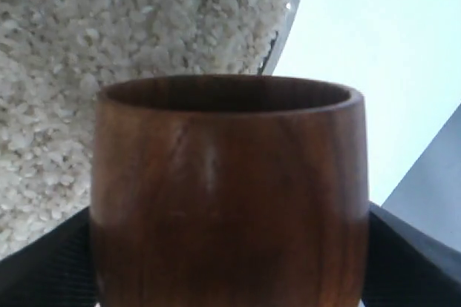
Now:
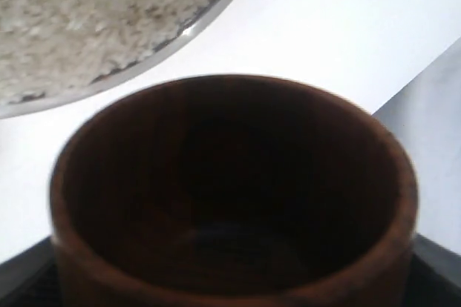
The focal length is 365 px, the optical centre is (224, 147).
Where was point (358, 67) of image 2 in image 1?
[445, 44]
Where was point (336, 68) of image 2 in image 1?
[417, 57]
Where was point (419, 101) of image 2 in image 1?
out of view
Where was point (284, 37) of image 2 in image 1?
[345, 58]
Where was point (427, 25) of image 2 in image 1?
out of view
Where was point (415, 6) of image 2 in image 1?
out of view
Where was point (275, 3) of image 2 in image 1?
[323, 36]
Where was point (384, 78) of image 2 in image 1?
out of view
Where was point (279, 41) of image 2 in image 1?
[340, 64]
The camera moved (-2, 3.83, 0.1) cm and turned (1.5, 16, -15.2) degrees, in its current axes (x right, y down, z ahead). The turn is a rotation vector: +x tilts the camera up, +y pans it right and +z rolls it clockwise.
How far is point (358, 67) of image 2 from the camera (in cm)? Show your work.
Match in image 1: (445, 44)
Lens distortion: small
With the camera's turn undone = (445, 44) rotated by (-1.5, -16, 15.2) degrees = (338, 107)
Shift in y = 107 - 67 = 40 px
Pixels from centre = 107 - 147 = -40 px
Depth = (focal length × move down - pixels from centre × move ahead) / shift = (365 × 3.83 - (-40) × 0.1) / 40 = (1397.95 - (-4)) / 40 = 1401.95 / 40 = 35.0 cm
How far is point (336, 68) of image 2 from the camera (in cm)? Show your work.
Match in image 1: (417, 57)
Lens distortion: small
With the camera's turn undone = (417, 57) rotated by (-1.5, -16, 15.2) degrees = (314, 111)
Shift in y = 111 - 68 = 43 px
Pixels from centre = 111 - 147 = -36 px
Depth = (focal length × move down - pixels from centre × move ahead) / shift = (365 × 3.83 - (-36) × 0.1) / 43 = (1397.95 - (-3.6)) / 43 = 1401.55 / 43 = 32.6 cm
